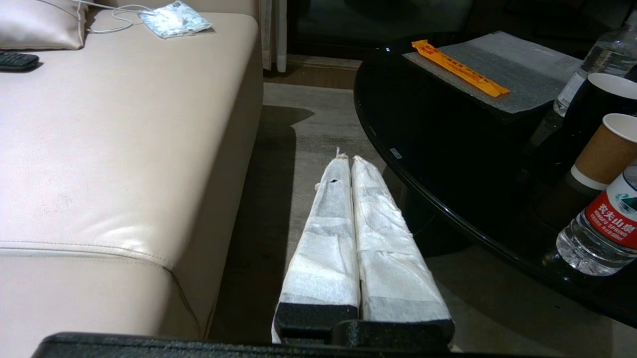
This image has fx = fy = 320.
Which of these two is further from the camera: pixel 271,119, pixel 177,301?
=> Pixel 271,119
What's the z-distance of pixel 531,192 from the camera?
=> 49.0 cm
Need the farther of pixel 530,155 and pixel 251,188 from the camera.
=> Pixel 251,188
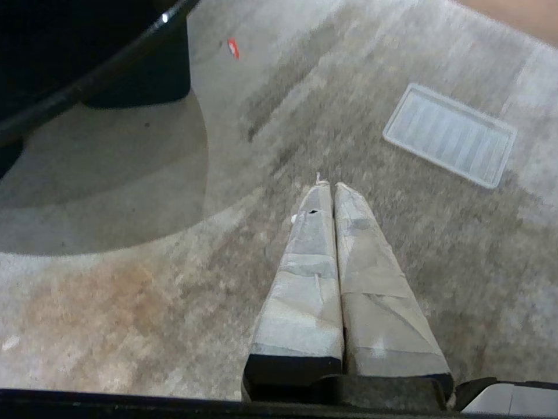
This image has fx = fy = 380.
What's the z-distance of pixel 418,252 from the camera?
=> 74.5 cm
Need the farther of pixel 251,281 and pixel 340,144 from the camera.
=> Pixel 340,144
